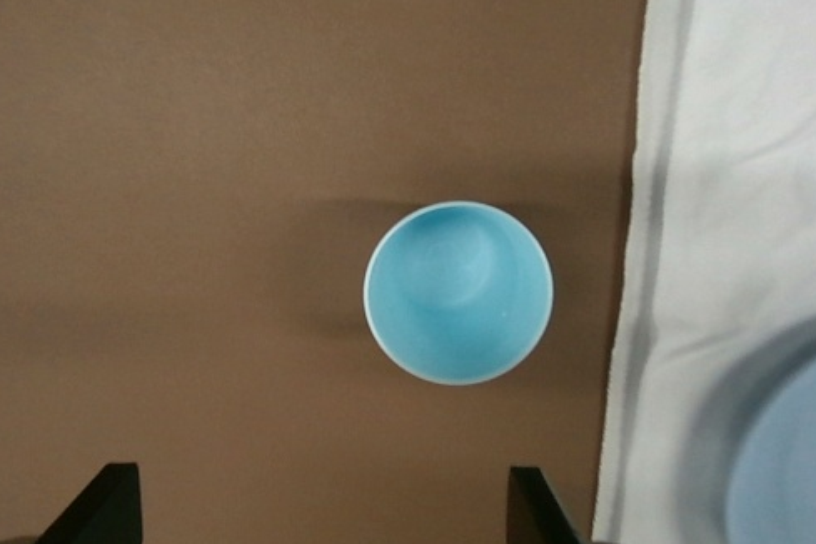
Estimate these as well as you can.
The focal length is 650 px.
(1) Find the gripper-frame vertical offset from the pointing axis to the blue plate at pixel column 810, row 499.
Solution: down 8.3cm
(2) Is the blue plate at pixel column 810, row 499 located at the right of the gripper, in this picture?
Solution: yes
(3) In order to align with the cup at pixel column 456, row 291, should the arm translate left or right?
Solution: right
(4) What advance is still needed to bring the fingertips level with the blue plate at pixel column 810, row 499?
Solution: 17.7cm
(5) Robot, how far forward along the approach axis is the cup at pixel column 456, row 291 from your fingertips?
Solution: 18.6cm
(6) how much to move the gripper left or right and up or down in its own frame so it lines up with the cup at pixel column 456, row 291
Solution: right 5.9cm, up 3.0cm
